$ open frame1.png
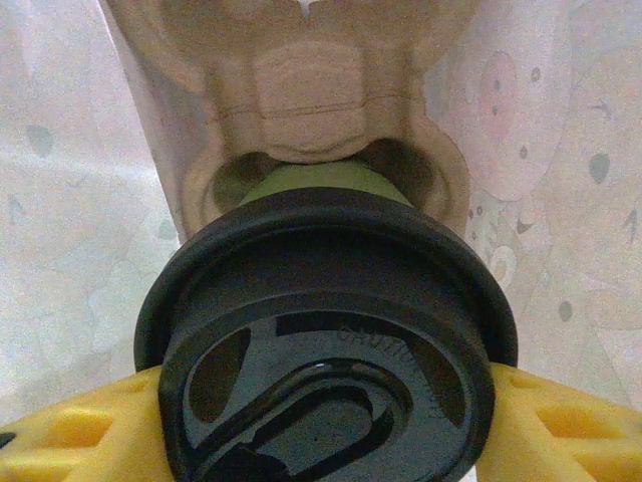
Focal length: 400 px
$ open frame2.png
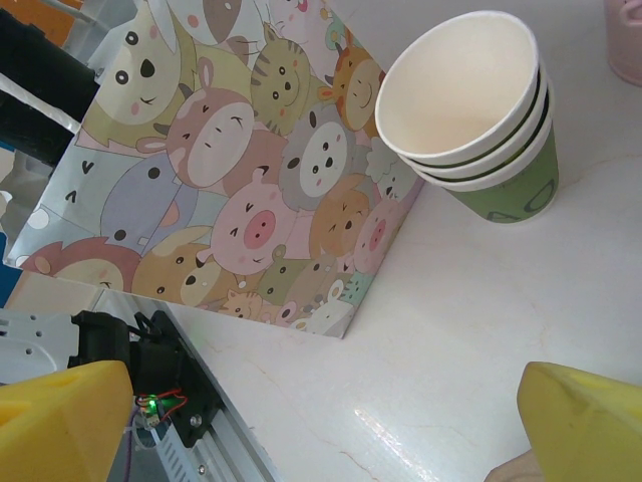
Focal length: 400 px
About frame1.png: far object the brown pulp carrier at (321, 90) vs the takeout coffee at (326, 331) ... brown pulp carrier
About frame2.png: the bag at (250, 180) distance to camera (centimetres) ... 23
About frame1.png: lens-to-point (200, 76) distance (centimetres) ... 12
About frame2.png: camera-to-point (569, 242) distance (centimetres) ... 28
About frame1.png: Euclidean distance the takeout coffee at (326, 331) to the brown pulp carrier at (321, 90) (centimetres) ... 8
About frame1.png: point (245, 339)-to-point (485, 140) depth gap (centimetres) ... 7
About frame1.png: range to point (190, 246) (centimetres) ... 8
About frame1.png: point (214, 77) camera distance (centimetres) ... 12
